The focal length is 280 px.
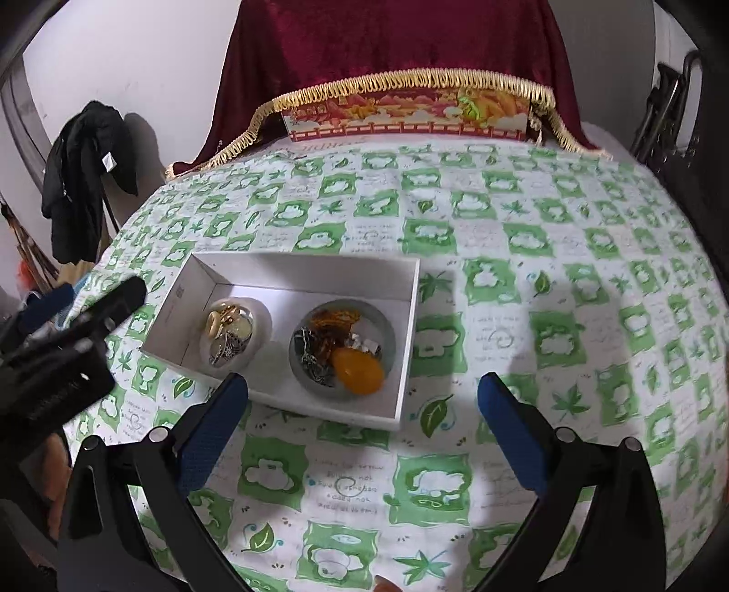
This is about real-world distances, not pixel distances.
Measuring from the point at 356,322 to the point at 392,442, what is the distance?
77 mm

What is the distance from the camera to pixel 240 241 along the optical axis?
267mm

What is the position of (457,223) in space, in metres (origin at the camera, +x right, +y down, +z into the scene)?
(0.086, -0.067, 0.235)

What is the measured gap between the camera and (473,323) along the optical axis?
18.1cm

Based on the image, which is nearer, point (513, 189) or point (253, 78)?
point (513, 189)

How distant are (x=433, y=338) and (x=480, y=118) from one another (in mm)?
357

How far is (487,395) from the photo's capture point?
9.8 centimetres

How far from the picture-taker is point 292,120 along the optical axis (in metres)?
0.401

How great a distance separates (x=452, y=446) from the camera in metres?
0.140

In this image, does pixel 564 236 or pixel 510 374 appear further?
pixel 564 236

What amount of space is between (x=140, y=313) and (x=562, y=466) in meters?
0.351

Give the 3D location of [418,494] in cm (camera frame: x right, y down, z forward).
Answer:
(3.2, 11.0, 12.7)

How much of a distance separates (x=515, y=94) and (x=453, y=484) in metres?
0.449

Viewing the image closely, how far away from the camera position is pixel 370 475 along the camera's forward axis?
0.138 m

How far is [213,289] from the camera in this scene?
0.236 metres

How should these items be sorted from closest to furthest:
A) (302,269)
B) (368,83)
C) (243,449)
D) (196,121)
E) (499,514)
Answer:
1. (499,514)
2. (243,449)
3. (302,269)
4. (368,83)
5. (196,121)

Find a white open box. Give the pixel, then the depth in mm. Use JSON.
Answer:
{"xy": [319, 266], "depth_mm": 187}

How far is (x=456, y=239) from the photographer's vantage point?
0.735 ft
